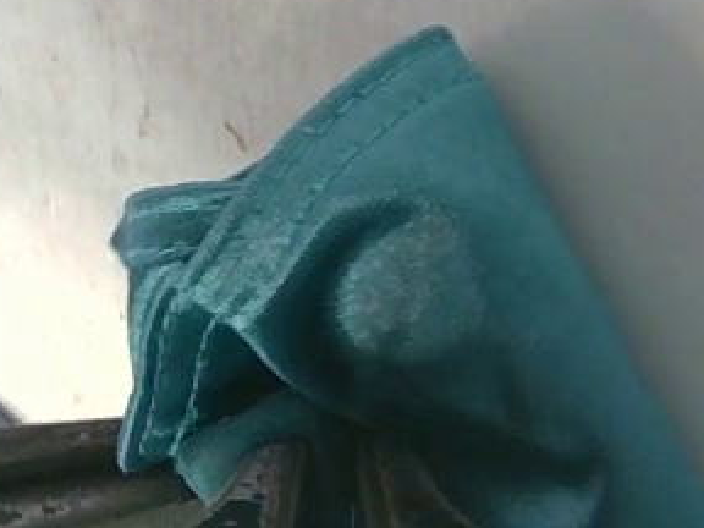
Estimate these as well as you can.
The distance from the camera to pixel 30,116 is 0.259 m.
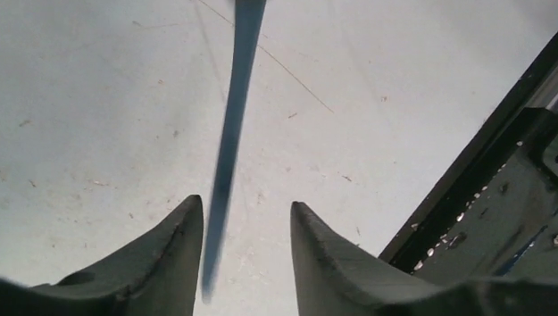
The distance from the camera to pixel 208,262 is 0.257 m.
